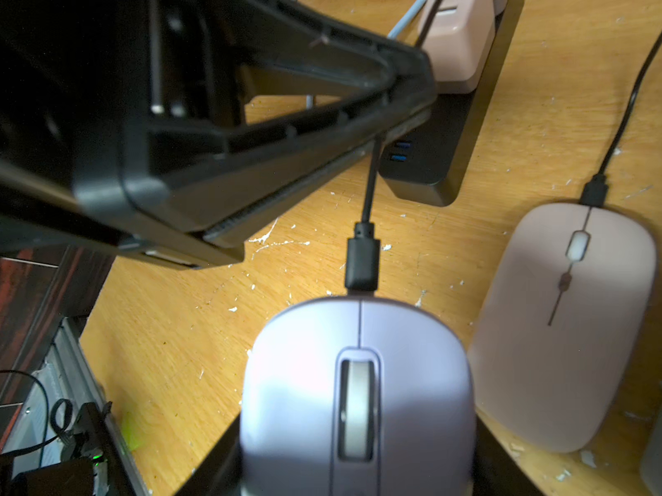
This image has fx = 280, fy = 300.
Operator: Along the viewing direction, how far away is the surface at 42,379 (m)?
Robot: Close to 0.487 metres.
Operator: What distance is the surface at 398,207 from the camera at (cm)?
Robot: The surface at 398,207 sits about 20.5 centimetres away.
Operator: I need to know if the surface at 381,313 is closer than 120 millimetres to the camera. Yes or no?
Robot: Yes.
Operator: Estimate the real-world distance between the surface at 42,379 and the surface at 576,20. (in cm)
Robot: Around 78.5 centimetres.
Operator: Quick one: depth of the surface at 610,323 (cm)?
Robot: It's about 11.2 centimetres away.
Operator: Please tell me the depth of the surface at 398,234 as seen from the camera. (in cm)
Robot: I'd estimate 20.0 centimetres.
